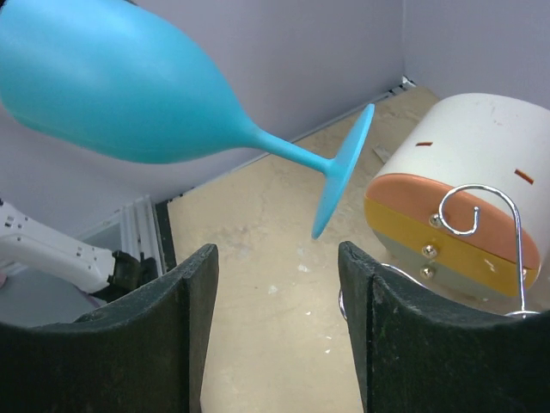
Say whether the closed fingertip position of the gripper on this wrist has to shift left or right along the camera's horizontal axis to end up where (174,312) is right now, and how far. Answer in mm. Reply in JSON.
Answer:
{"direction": "left", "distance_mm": 26}

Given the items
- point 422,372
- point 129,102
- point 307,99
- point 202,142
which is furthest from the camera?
point 307,99

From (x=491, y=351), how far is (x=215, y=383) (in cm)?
61.2

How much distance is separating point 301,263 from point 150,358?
0.593m

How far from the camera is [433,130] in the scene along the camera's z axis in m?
0.439

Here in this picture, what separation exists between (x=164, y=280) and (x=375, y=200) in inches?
16.23

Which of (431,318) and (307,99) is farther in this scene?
(307,99)

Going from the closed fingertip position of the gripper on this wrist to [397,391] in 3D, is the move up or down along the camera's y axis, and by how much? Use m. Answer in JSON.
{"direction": "down", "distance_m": 0.026}

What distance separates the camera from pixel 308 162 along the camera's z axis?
0.182 metres

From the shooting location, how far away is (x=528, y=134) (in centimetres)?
38.7

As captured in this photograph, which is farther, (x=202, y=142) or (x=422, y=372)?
(x=202, y=142)

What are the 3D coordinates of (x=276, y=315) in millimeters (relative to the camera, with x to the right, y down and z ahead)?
(-8, 189, 612)

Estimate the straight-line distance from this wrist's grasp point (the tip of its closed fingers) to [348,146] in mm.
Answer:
63

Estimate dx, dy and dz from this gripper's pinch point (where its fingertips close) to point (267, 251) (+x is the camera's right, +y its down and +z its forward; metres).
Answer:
(-0.025, 0.067, 0.542)

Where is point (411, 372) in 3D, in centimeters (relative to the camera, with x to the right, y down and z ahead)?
(2.7, 3.3, 6.9)

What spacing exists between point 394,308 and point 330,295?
543 millimetres

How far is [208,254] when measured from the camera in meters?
0.128

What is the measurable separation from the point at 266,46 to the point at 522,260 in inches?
23.51

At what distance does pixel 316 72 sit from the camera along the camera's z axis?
0.789 m

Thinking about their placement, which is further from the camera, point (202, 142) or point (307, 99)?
point (307, 99)

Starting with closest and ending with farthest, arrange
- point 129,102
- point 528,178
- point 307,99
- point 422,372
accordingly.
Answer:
point 422,372 < point 129,102 < point 528,178 < point 307,99

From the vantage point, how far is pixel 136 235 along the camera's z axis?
0.818 metres

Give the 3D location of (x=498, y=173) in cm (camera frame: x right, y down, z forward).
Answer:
(24.0, -4.1, 36.7)

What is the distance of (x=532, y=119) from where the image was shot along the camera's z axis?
1.300 feet

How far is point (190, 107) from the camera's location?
16.4cm

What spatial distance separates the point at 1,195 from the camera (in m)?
0.720

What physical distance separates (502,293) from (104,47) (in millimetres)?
500
